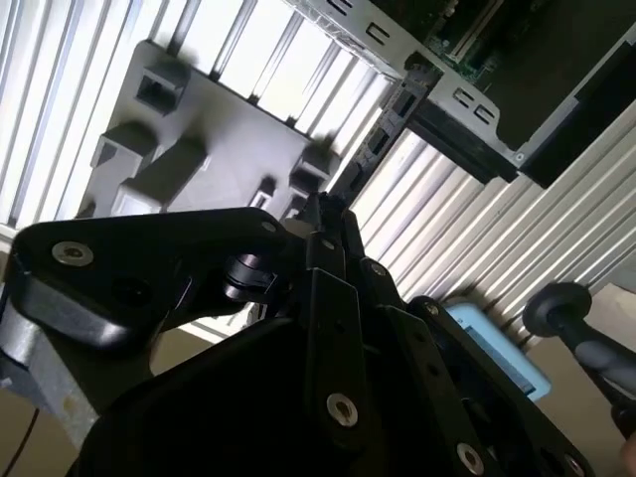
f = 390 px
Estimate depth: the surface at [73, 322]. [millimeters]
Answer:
64 mm
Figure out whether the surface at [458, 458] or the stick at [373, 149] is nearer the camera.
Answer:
the surface at [458, 458]
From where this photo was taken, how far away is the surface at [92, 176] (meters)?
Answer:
0.38 m
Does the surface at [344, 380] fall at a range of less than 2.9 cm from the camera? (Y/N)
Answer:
N
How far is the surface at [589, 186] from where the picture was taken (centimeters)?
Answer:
40 cm
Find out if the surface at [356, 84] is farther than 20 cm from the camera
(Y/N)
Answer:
Y
